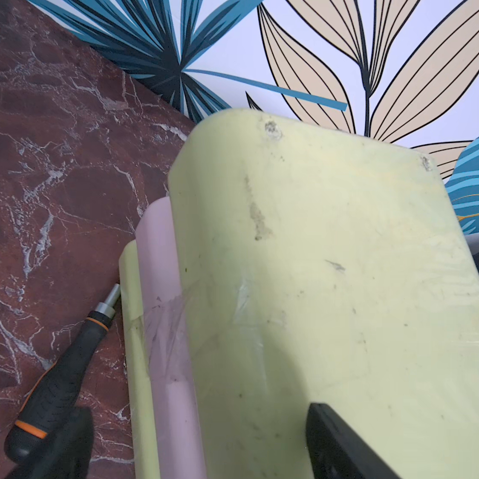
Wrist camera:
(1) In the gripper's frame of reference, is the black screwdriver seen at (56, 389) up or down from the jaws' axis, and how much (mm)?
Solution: Down 111 mm
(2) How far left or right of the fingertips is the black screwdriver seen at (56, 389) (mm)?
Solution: Left 117 mm
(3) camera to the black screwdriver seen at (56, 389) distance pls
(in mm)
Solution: 236 mm
